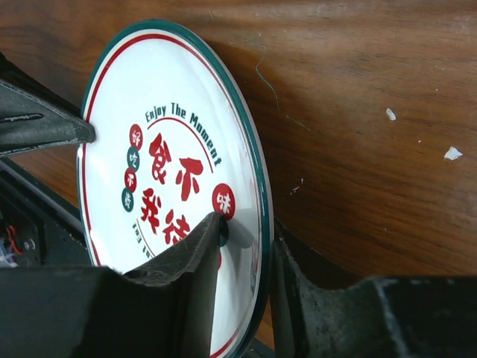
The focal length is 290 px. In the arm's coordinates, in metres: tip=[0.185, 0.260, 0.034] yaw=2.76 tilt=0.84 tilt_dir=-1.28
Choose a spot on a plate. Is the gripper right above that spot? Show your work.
Plate: at (174, 156)
Going straight down, the gripper lands at: (241, 218)
Error right in the picture ≈ -0.049 m
Error up in the picture ≈ 0.027 m
Picture right, in the arm's axes = (cos(yaw), sin(yaw)) = (cos(2.76), sin(2.76)) = (-0.928, 0.372)
Picture up, in the arm's axes = (-sin(yaw), cos(yaw)) = (-0.372, -0.928)
Move = error right × picture right + error up × picture up = -0.049 × (-0.928, 0.372) + 0.027 × (-0.372, -0.928) = (0.035, -0.043) m
Target = tip + move = (0.185, 0.260) + (0.035, -0.043) = (0.220, 0.217) m
Distance to move = √(0.035² + (-0.043)²) = 0.055 m
Lined up (within 0.02 m)? 0.055 ≥ 0.02, so no
